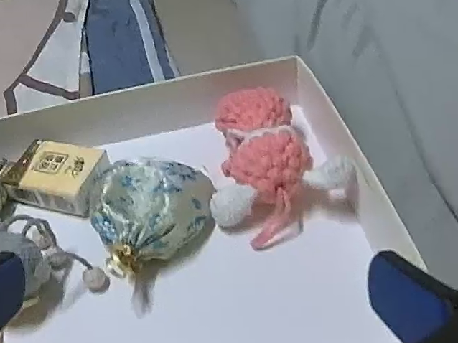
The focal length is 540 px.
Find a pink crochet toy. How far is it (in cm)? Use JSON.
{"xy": [270, 162], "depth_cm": 35.3}
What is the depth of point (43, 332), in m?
0.320
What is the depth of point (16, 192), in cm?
40.6
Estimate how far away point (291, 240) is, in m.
0.355
